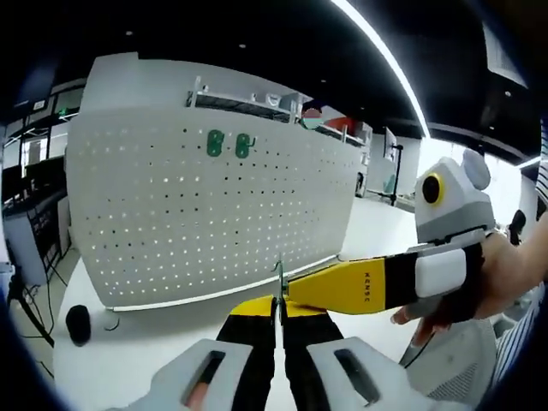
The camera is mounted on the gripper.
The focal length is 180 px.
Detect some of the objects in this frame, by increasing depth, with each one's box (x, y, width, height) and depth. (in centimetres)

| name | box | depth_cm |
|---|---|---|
| white pegboard | [67, 108, 293, 199] | 25.5 |
| green pegboard holder | [207, 129, 17, 28] | 26.8 |
| green pegboard holder | [235, 134, 21, 24] | 29.7 |
| metal shelf | [186, 92, 179, 55] | 198.4 |

